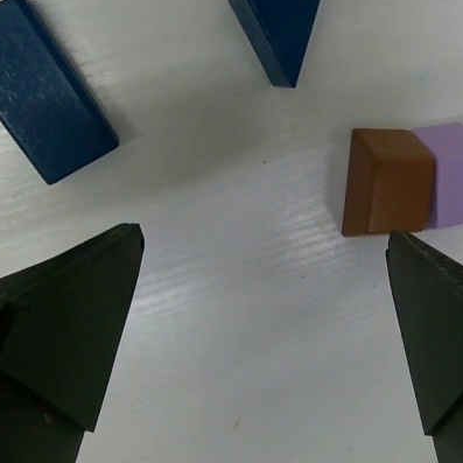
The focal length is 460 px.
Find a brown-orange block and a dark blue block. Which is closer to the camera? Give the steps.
Brown-orange block: pixel (392, 166), depth ≈ 19.4 cm
Dark blue block: pixel (4, 48), depth ≈ 15.0 cm
Compare the depths: 15.0 < 19.4
Answer: dark blue block
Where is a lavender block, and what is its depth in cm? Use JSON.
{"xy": [462, 194], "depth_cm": 20.8}
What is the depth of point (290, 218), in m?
0.213
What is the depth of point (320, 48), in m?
0.197
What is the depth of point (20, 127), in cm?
15.7
